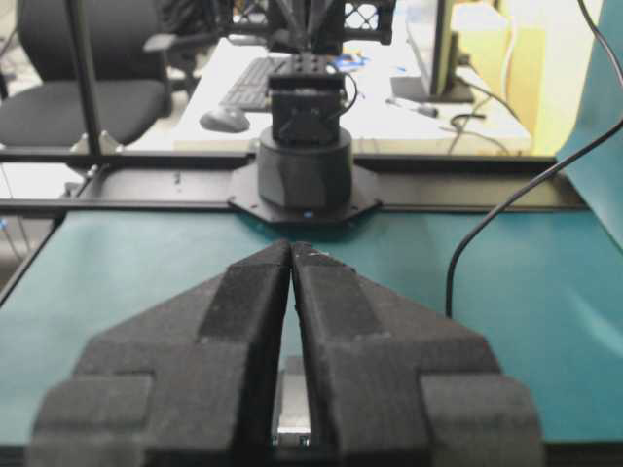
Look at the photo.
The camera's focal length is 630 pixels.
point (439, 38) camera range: 116.1 cm.
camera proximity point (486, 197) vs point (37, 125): Point (486, 197).
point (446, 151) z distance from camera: 102.4 cm.
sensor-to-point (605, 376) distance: 54.5 cm.
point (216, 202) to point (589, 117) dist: 44.9 cm.
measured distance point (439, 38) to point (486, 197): 45.3 cm.
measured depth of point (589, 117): 71.6 cm.
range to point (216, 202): 79.3 cm.
